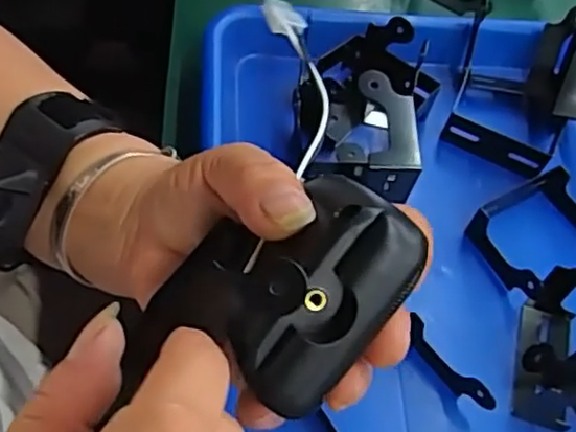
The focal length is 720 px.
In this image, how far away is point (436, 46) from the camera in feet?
1.456

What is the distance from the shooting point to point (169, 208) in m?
0.257

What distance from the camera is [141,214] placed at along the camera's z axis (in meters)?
0.271

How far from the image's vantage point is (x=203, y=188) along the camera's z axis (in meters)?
0.247

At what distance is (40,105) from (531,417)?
25.9cm

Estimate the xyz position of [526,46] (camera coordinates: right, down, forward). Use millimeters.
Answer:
(150, -107, 448)

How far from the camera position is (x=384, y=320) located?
198mm

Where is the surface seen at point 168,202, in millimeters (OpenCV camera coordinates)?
(-42, -5, 257)

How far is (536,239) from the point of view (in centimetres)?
39.5

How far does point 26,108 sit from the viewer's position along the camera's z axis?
0.304 meters

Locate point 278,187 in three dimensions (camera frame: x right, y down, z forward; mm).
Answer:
(-3, -9, 215)

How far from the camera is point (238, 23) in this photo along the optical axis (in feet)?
1.389

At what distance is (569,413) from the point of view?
1.083 feet
